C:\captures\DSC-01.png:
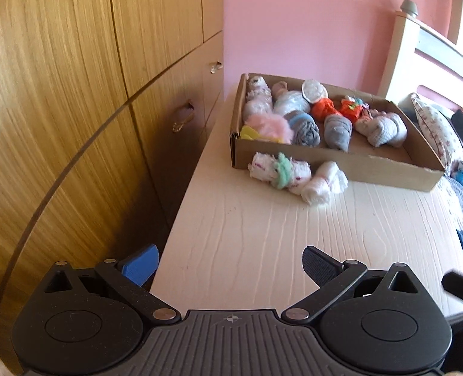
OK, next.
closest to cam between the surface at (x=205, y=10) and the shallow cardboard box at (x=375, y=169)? The shallow cardboard box at (x=375, y=169)
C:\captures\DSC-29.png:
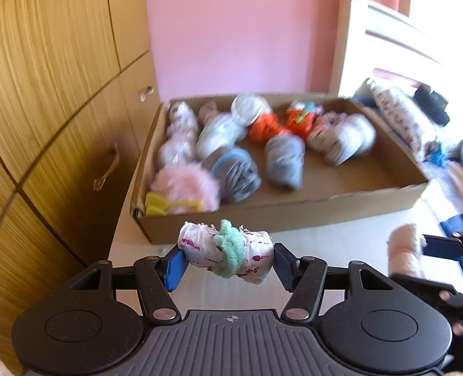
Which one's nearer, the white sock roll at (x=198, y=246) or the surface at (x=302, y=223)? The white sock roll at (x=198, y=246)
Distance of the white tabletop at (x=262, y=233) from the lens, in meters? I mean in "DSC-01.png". 0.204 m
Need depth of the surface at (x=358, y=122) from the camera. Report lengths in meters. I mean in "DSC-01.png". 0.314 m
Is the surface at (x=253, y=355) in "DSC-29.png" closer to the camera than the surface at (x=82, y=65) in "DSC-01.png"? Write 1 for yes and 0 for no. 1
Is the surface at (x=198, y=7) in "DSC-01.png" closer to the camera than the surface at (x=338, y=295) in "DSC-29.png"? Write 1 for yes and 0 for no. 0
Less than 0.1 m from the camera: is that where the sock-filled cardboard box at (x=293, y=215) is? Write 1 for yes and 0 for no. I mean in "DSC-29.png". 0
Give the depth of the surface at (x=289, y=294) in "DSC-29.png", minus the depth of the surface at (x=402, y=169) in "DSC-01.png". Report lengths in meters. -0.066 m
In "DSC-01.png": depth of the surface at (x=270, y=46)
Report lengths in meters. 0.696 m
